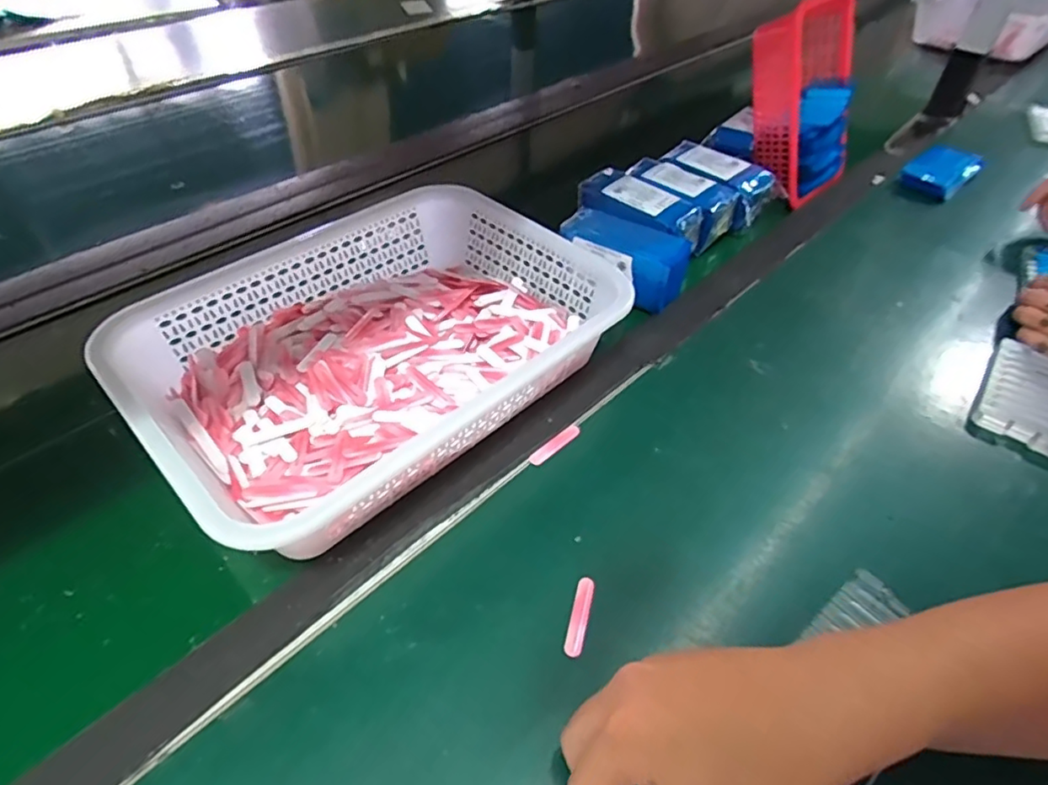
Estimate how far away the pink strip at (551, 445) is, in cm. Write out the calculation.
Edges: (529, 464), (579, 426)
Physical size: about 4.9 cm
Size in the image = sqrt((579 - 529)^2 + (464 - 426)^2) = 63 px
Focal length: about 600 px
Distance = focal length * physical size / size in the image = 600 * 4.9 / 63 = 46.7 cm
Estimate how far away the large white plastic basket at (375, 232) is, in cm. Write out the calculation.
Edges: (205, 531), (598, 254)
Physical size: about 39.5 cm
Size in the image = sqrt((598 - 205)^2 + (531 - 254)^2) = 481 px
Distance = focal length * physical size / size in the image = 600 * 39.5 / 481 = 49.3 cm
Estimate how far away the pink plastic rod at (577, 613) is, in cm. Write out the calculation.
Edges: (588, 576), (570, 658)
Physical size: about 5.3 cm
Size in the image = sqrt((588 - 570)^2 + (658 - 576)^2) = 84 px
Distance = focal length * physical size / size in the image = 600 * 5.3 / 84 = 37.9 cm
